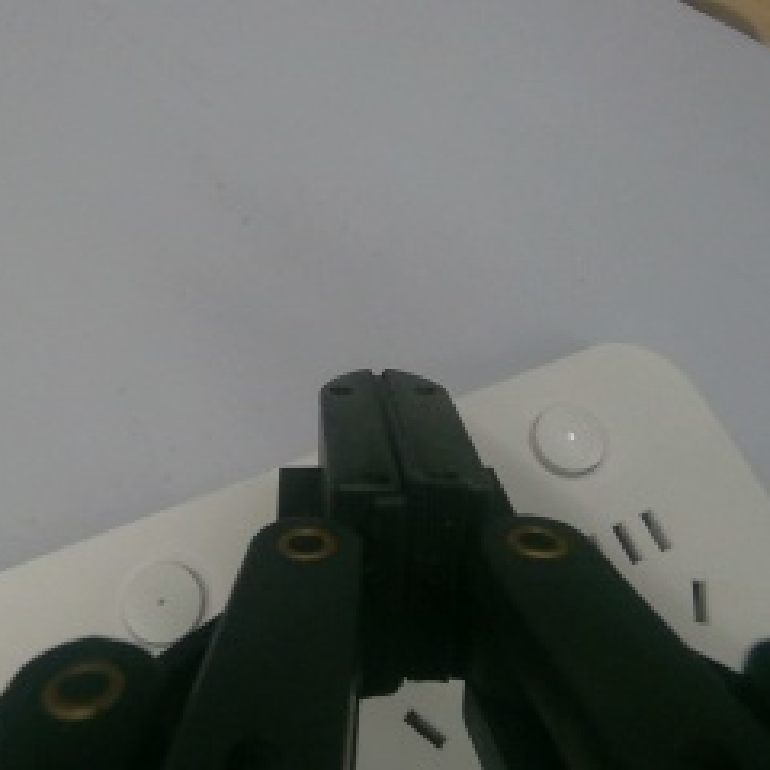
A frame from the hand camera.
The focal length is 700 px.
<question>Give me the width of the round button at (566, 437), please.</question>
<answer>1.5 centimetres</answer>
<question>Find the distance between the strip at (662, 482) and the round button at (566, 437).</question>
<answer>2.0 centimetres</answer>
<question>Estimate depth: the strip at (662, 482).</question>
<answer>13.5 centimetres</answer>
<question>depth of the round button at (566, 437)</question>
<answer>13.7 centimetres</answer>
